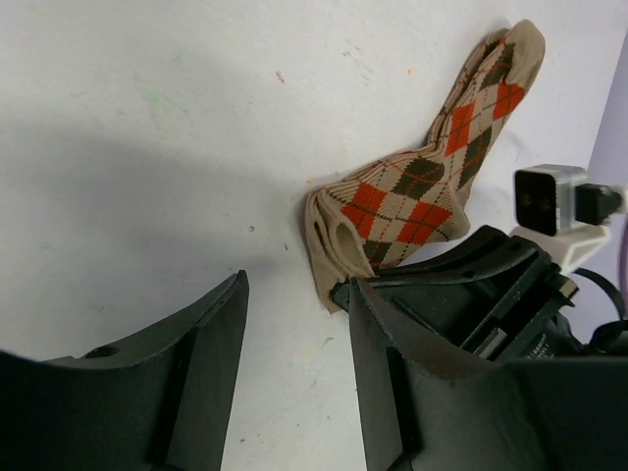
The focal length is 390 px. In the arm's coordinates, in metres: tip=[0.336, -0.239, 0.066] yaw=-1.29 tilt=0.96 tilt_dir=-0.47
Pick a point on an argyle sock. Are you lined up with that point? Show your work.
Argyle sock: pixel (402, 203)
Where the gripper would land, going straight down: (223, 254)
Gap right in the picture ~ 0.132 m
Gap up in the picture ~ 0.014 m
Picture right, in the arm's axes = (cos(yaw), sin(yaw)) = (cos(-1.29), sin(-1.29)) = (0.277, -0.961)
Picture up, in the arm's axes = (-sin(yaw), cos(yaw)) = (0.961, 0.277)
Move = gap right * picture right + gap up * picture up = 0.132 * (0.277, -0.961) + 0.014 * (0.961, 0.277) = (0.050, -0.123) m
New position = tip + move = (0.336, -0.239) + (0.050, -0.123) = (0.386, -0.362) m
Length of the move = sqrt(0.050**2 + (-0.123)**2) = 0.133 m
Lined up (within 0.02 m)? 0.133 >= 0.02, so no
